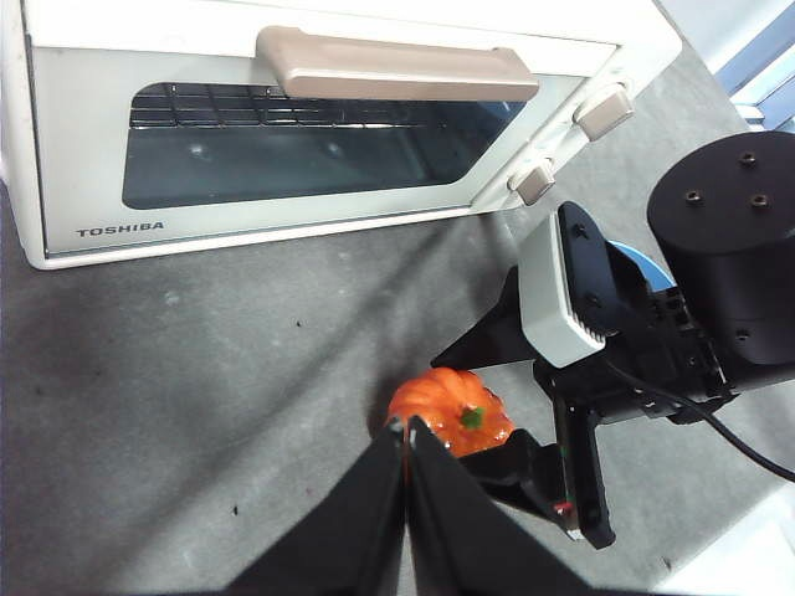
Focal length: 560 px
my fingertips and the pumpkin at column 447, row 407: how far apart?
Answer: Roughly 20.9 cm.
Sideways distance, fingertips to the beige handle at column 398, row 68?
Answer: Left by 0.4 cm.
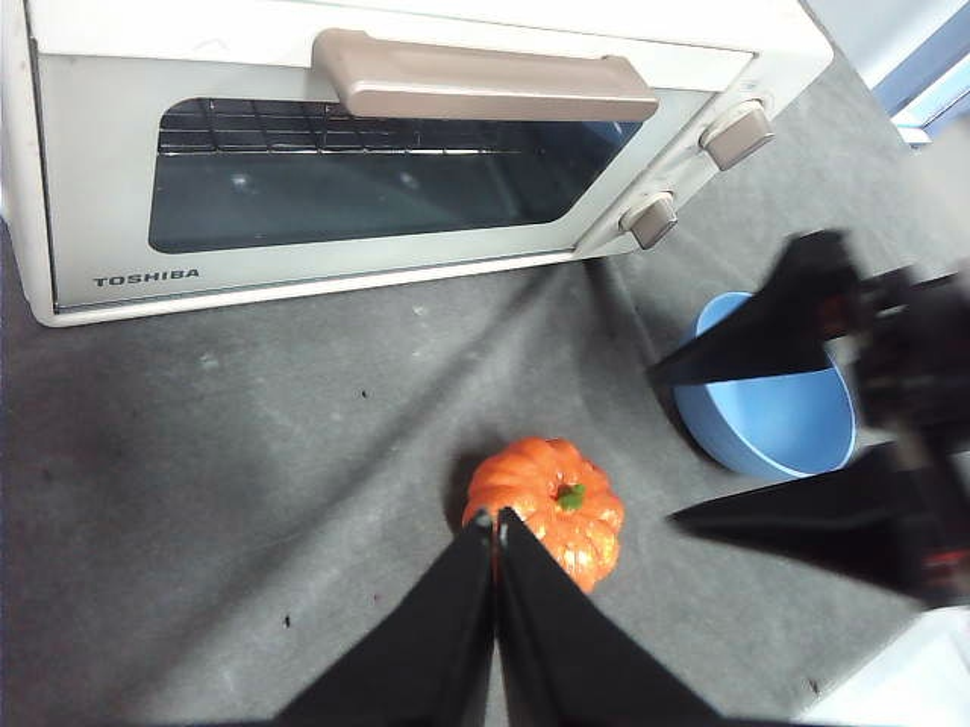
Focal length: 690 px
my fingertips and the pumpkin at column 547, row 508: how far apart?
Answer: Roughly 21.8 cm.
